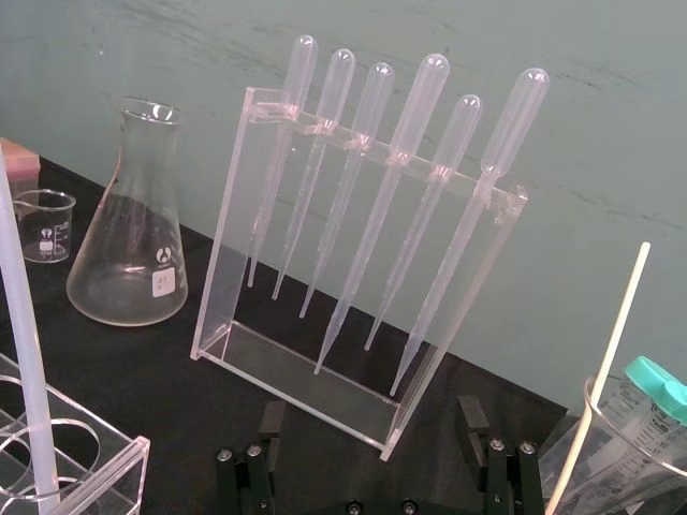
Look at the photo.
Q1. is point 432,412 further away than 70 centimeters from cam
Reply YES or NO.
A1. NO

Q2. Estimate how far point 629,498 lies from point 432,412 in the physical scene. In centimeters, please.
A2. About 13.8 centimeters

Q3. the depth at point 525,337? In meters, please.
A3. About 0.644 meters

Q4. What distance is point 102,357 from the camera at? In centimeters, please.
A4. About 28.0 centimeters

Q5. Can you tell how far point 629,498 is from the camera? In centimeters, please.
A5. About 22.8 centimeters

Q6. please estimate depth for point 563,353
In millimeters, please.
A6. About 630 millimeters

